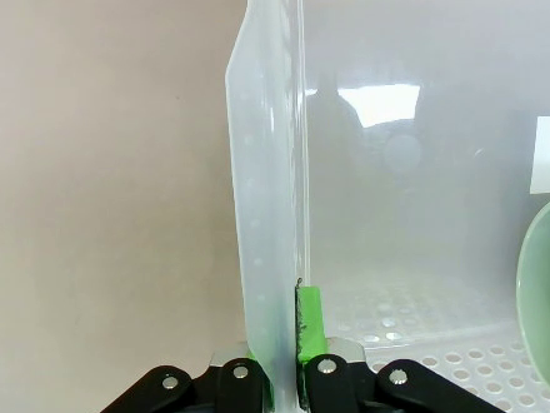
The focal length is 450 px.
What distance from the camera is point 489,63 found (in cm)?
18.3

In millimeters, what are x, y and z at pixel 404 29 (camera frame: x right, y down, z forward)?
(57, -77, 182)

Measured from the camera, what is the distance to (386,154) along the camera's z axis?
203 mm

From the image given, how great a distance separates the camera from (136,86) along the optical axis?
0.211m

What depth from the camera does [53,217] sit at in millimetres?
243

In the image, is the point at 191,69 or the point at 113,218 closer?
the point at 191,69

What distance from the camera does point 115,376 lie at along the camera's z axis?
280 millimetres

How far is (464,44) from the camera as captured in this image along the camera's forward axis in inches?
7.16

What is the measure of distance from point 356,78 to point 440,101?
0.131 feet

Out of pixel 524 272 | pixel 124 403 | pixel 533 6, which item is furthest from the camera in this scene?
pixel 524 272

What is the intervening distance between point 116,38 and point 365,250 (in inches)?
6.38

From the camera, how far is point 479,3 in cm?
17.5

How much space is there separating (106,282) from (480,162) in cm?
21.4

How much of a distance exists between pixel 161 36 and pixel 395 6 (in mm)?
109

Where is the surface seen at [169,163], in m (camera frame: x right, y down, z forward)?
(-0.053, -0.021, 0.222)

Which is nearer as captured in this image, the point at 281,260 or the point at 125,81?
the point at 281,260

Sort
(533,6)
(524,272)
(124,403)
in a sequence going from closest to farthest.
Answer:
1. (124,403)
2. (533,6)
3. (524,272)

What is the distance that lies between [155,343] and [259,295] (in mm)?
181

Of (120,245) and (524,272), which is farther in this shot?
(120,245)

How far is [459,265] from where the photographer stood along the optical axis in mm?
220

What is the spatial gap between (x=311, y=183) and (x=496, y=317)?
13.1cm

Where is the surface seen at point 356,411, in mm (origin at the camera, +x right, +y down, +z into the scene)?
(18, 44, 90)

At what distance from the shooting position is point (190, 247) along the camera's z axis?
0.237m
